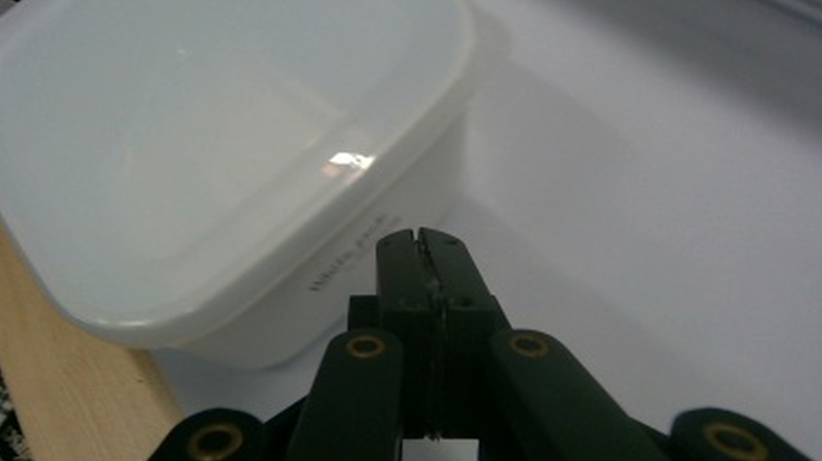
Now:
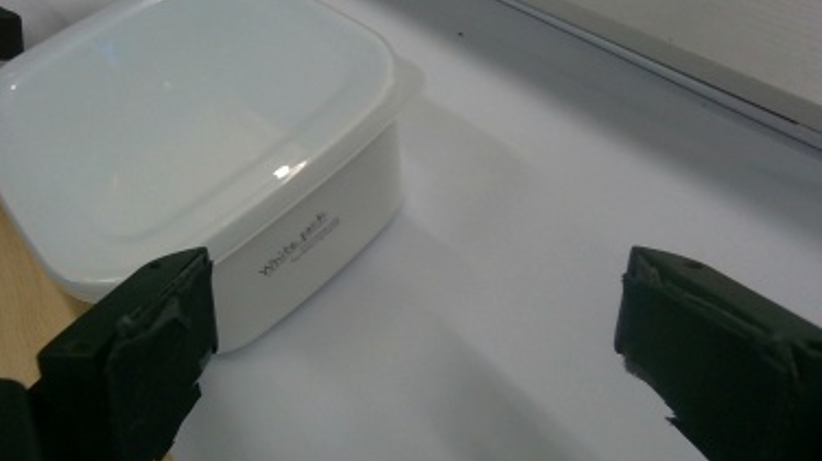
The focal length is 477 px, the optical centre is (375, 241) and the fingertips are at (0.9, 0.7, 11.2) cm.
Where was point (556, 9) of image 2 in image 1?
out of view
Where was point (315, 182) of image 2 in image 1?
[381, 184]
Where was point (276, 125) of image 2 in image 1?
[331, 104]
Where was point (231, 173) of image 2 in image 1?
[279, 167]
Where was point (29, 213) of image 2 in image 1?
[31, 228]
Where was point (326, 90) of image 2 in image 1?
[392, 54]
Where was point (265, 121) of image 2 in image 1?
[316, 98]
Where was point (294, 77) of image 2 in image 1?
[348, 35]
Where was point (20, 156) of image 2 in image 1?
[14, 151]
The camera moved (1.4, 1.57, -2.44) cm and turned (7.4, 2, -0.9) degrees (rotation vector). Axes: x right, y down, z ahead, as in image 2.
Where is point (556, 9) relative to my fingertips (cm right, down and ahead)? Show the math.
Same point in image 1: out of view, so can't triangulate
Depth ~ 22.7 cm
Right of the camera ~ 8.7 cm
Down from the camera ~ -11.2 cm
Offset = (right, down, depth) - fingertips = (8.7, -11.2, 22.7) - (0.9, 0.7, 11.2) = (7.8, -11.9, 11.5) cm
Between the fingers? no
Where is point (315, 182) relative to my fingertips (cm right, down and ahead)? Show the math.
Same point in image 1: (381, 184)
Lens distortion: small
With the camera's turn undone = (381, 184) rotated by (-7.4, -2, 0.9) degrees = (365, 246)
Shift in y = 246 - 182 = 64 px
Pixels from centre = 246 - 241 = 5 px
Depth = (focal length * move down - pixels from centre * move ahead) / shift = (477 * 1.57 - 5 * (-2.44)) / 64 = (748.89 - (-12.2)) / 64 = 761.09 / 64 = 11.9 cm
Right of the camera = (x - centre x) * depth / focal length = (315 - 375) * 11.9 / 477 = -1.5 cm
Down from the camera = (y - centre y) * depth / focal length = (182 - 241) * 11.9 / 477 = -1.5 cm
Offset = (right, down, depth) - fingertips = (-1.5, -1.5, 11.9) - (0.9, 0.7, 11.2) = (-2.4, -2.2, 0.7) cm
Between the fingers? no
